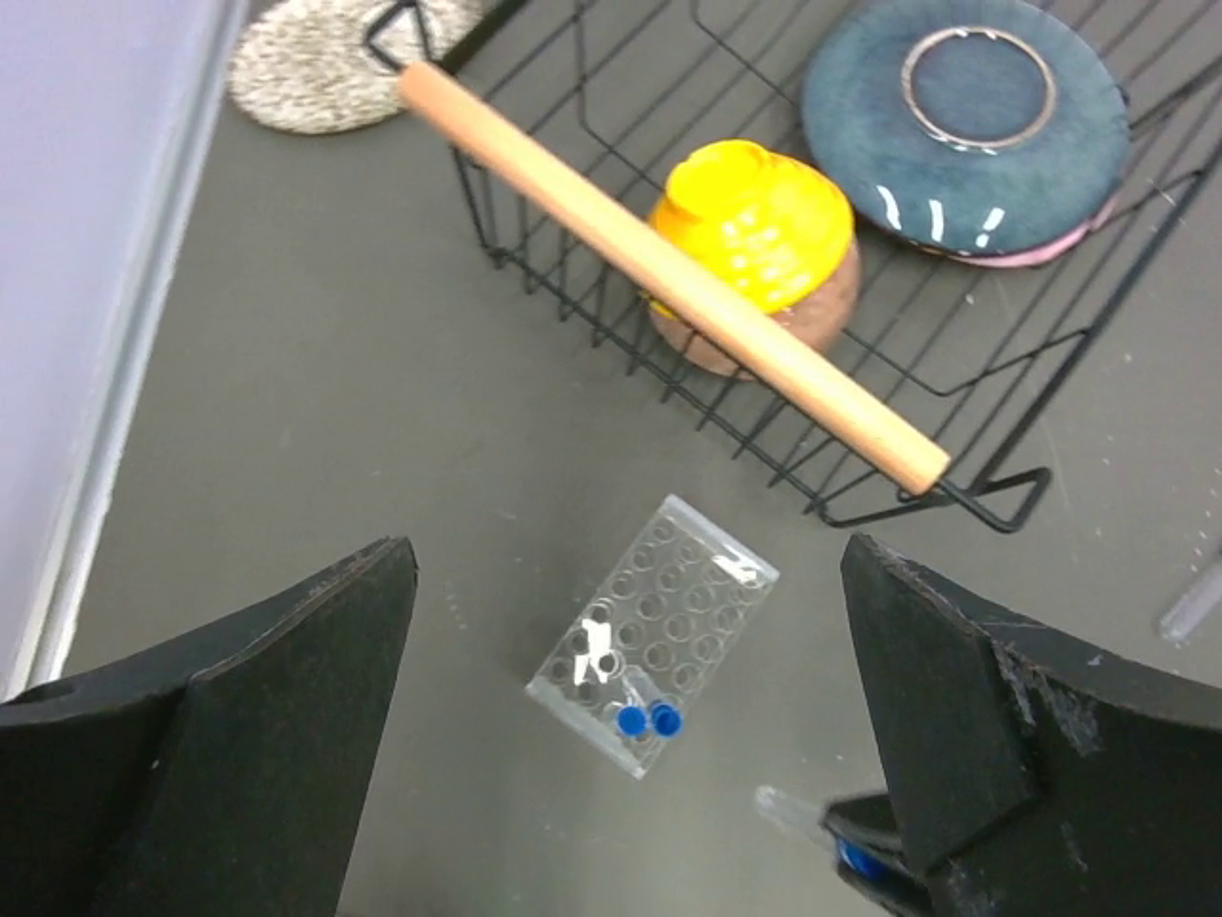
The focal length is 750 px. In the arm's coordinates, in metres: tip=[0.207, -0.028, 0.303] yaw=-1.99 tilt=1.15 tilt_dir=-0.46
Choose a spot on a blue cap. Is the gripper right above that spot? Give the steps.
Blue cap: pixel (631, 717)
Where the gripper would land: (585, 631)
Error right in the picture ≈ 0.021 m
Error up in the picture ≈ -0.041 m
Picture right, in the arm's axes = (cos(yaw), sin(yaw)) = (cos(-1.99), sin(-1.99)) = (-0.407, -0.913)
Picture up, in the arm's axes = (-sin(yaw), cos(yaw)) = (0.913, -0.407)
Move = error right × picture right + error up × picture up = 0.021 × (-0.407, -0.913) + (-0.041) × (0.913, -0.407) = (-0.046, -0.002) m
New position = tip + move = (0.207, -0.028) + (-0.046, -0.002) = (0.161, -0.030) m
Length of the move = √((-0.046)² + (-0.002)²) = 0.046 m
Lined up (within 0.02 m)? 0.046 ≥ 0.02, so no
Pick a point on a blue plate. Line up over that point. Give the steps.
Blue plate: pixel (969, 123)
Where the gripper would land: (585, 631)
Error right in the picture ≈ 0.229 m
Error up in the picture ≈ 0.305 m
Picture right, in the arm's axes = (cos(yaw), sin(yaw)) = (cos(-1.99), sin(-1.99)) = (-0.407, -0.913)
Picture up, in the arm's axes = (-sin(yaw), cos(yaw)) = (0.913, -0.407)
Move = error right × picture right + error up × picture up = 0.229 × (-0.407, -0.913) + 0.305 × (0.913, -0.407) = (0.185, -0.333) m
New position = tip + move = (0.207, -0.028) + (0.185, -0.333) = (0.392, -0.361) m
Length of the move = √(0.185² + (-0.333)²) = 0.381 m
Lined up before the move (within 0.02 m)? 0.381 ≥ 0.02, so no
